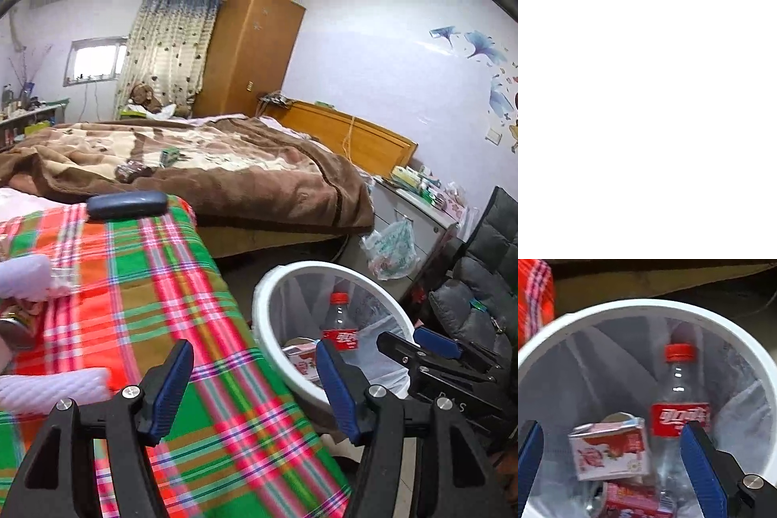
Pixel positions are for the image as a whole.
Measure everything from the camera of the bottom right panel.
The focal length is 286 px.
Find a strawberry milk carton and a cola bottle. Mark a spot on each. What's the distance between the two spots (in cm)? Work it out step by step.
Strawberry milk carton: at (609, 452), depth ≈ 26.0 cm
Cola bottle: at (678, 406), depth ≈ 25.7 cm
Gap in the image plane ≈ 7.8 cm
Depth gap = 26.0 - 25.7 = 0.3 cm
Distance = sqrt(gap in the image plane^2 + depth gap^2) = sqrt(7.8^2 + 0.3^2) = 7.8 cm
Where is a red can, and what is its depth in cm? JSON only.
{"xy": [635, 510], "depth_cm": 24.6}
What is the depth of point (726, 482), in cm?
7.6
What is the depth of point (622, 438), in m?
0.26
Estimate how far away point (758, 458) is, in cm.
19.0
